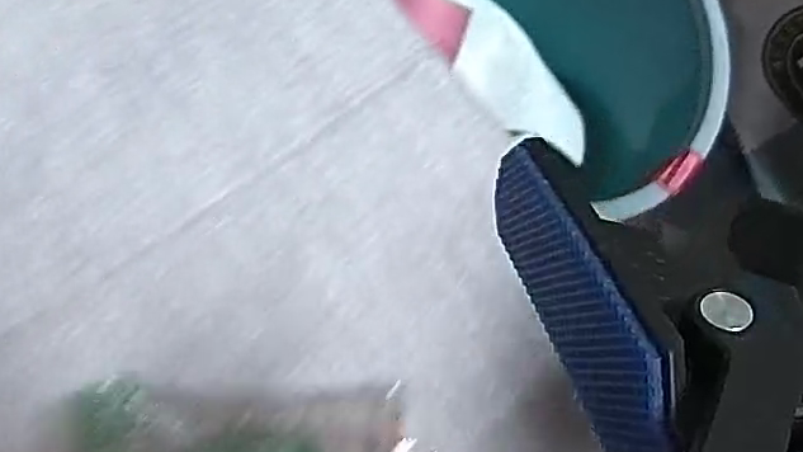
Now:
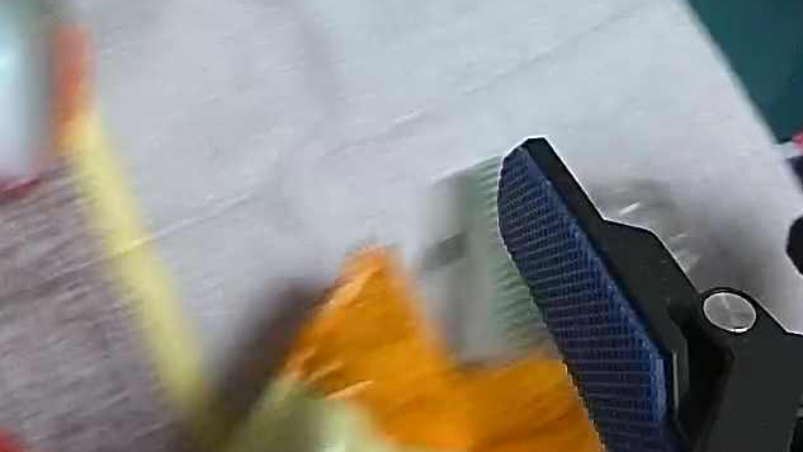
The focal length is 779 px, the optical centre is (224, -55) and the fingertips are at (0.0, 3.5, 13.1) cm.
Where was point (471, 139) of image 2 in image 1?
[98, 342]
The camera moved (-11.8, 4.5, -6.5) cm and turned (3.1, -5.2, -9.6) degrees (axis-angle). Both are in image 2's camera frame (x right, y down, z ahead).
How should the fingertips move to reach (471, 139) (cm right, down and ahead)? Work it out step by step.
Same point in image 1: (98, 342)
Lens distortion: too large to triangulate
Depth by eye: about 25.0 cm
Right of the camera: about 8.4 cm
Down from the camera: about 6.6 cm
From the fingertips = (right, down, depth) - fingertips = (8.4, 6.6, 25.0) - (0.0, 3.5, 13.1) = (8.4, 3.1, 11.9) cm
Between the fingers? no
